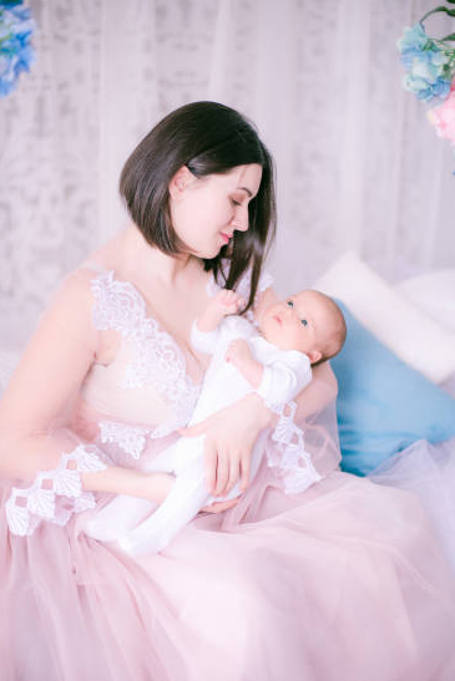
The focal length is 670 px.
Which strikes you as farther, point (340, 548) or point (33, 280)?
point (33, 280)

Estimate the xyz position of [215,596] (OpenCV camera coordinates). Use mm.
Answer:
(-22, 455, 1188)

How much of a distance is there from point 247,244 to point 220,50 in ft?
3.22

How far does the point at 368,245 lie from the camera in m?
3.05

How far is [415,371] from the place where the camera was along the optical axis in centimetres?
204

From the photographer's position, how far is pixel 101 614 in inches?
47.3

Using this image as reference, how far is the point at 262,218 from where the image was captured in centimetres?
168

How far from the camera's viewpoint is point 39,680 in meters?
1.15

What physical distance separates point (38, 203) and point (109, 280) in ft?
3.28

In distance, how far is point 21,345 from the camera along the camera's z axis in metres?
2.20

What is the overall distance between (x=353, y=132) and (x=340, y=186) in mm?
215

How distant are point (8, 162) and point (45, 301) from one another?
0.48 metres

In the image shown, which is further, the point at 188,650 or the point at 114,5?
the point at 114,5

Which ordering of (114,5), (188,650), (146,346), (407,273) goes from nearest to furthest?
(188,650) → (146,346) → (114,5) → (407,273)

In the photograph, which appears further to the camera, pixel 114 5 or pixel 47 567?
pixel 114 5

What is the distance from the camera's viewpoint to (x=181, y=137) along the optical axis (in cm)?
142

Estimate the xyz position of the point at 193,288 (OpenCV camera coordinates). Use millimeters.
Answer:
(-83, -129, 1673)

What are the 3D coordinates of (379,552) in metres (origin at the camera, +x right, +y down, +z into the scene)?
(0.30, 0.42, 1.33)

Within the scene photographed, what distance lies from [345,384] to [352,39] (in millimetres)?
1481

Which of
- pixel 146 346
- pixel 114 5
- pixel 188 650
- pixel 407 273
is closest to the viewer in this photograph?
pixel 188 650

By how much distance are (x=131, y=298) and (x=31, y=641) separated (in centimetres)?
69

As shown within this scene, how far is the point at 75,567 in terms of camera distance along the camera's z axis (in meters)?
1.28

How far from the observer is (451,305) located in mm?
2372
